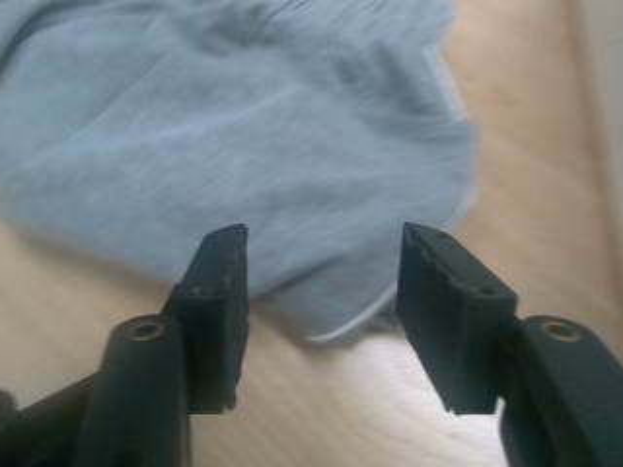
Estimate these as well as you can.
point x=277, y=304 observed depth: 19.1 centimetres
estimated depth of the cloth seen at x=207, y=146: 20.9 centimetres
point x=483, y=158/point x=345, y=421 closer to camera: point x=345, y=421
